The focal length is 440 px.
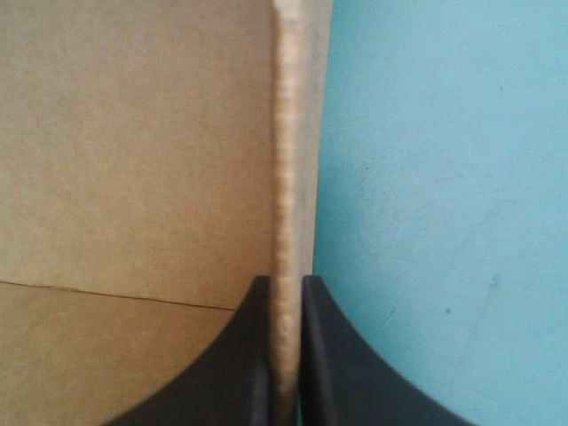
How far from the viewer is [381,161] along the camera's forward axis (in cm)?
33.6

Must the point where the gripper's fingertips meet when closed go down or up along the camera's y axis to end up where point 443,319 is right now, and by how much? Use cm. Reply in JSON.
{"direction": "down", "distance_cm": 5.7}

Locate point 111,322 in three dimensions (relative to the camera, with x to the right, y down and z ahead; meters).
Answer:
(-0.069, 0.052, 0.177)

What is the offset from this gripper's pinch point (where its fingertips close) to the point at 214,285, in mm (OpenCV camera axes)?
(-30, 6, 59)

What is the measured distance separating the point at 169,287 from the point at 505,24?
12.58 inches

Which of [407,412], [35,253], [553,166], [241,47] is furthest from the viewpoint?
[553,166]

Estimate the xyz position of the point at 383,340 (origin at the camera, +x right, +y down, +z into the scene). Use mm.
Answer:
(71, 104, 310)

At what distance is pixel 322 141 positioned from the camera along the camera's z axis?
1.132 feet

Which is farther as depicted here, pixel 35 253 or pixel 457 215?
pixel 457 215

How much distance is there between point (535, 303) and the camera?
0.301 meters

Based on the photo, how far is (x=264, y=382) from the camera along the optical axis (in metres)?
0.073

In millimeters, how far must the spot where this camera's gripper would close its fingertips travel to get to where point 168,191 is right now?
76

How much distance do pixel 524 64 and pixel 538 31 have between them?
29 millimetres

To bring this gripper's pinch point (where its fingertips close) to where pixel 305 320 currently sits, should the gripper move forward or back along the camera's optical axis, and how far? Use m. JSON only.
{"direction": "back", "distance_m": 0.028}

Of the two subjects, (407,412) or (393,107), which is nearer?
(407,412)

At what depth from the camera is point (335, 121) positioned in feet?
1.137

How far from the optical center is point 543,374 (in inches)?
11.45

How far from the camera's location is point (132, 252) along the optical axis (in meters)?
0.182

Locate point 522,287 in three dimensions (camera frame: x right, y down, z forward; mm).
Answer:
(164, 65, 304)

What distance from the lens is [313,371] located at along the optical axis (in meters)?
0.079

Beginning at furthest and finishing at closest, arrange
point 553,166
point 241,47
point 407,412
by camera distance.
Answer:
point 553,166
point 241,47
point 407,412

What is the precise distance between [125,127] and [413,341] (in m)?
0.242

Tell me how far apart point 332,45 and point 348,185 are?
0.117m

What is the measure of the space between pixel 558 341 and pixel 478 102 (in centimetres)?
17.5

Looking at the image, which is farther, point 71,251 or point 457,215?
point 457,215

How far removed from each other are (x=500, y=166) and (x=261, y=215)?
0.228m

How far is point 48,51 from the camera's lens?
162mm
